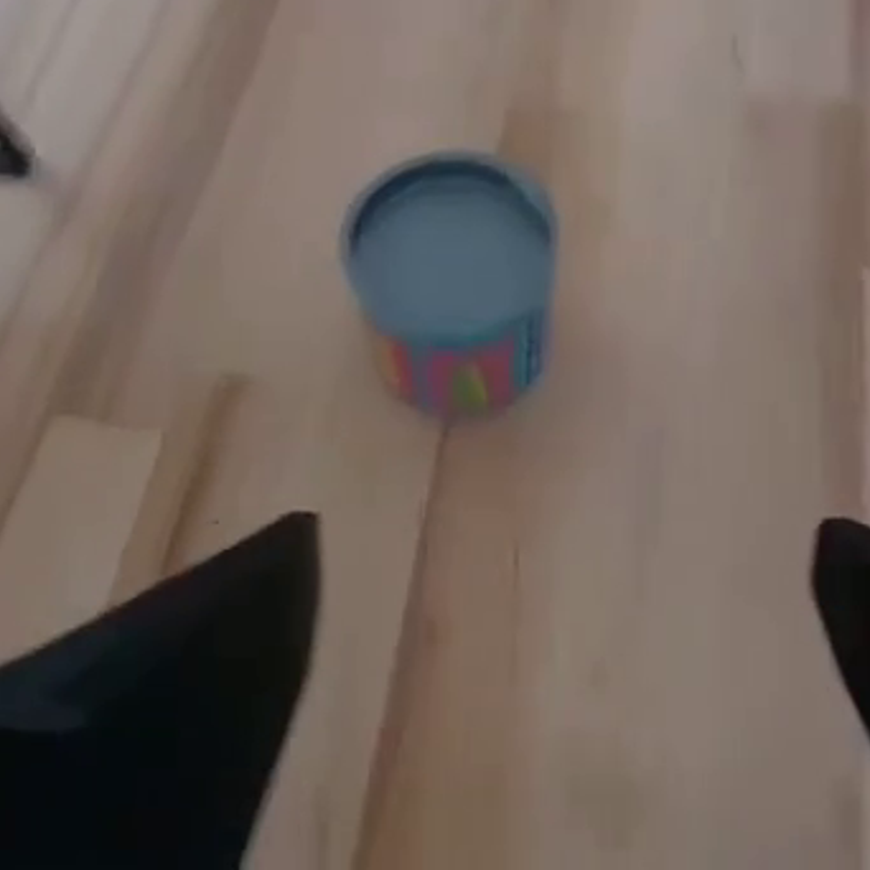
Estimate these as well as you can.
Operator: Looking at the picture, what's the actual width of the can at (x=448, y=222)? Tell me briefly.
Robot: I'd put it at 0.057 m.
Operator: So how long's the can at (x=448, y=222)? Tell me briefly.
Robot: Roughly 0.083 m.
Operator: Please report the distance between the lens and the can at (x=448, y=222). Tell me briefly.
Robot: Roughly 0.245 m.
